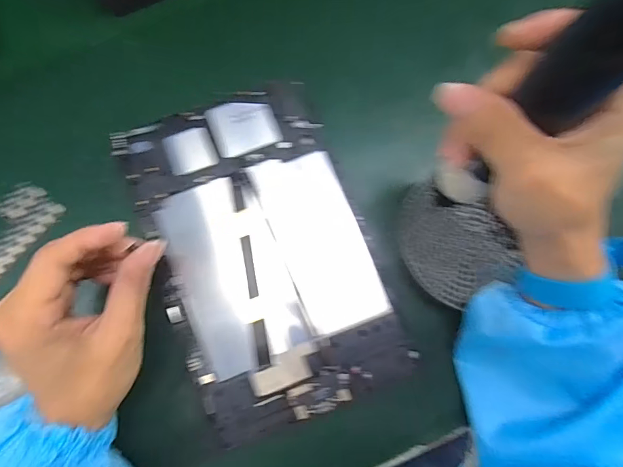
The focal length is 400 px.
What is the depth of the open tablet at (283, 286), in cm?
29.4
